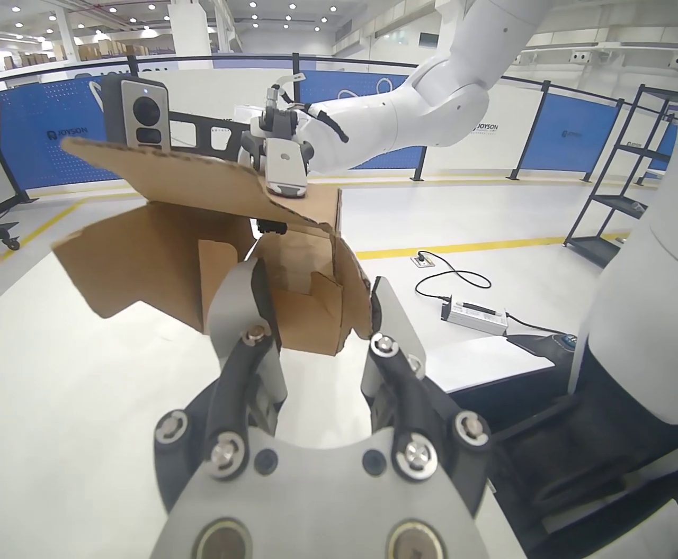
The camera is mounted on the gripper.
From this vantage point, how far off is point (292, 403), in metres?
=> Close to 0.256 metres.
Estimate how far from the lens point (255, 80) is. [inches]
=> I'd estimate 89.2 inches.
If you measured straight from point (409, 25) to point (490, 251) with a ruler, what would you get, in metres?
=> It's about 5.280 metres.
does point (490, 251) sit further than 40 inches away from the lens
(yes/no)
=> Yes.
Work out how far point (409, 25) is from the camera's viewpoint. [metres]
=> The camera is 4.369 metres from point (409, 25).
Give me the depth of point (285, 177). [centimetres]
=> 13.5 centimetres, roughly.
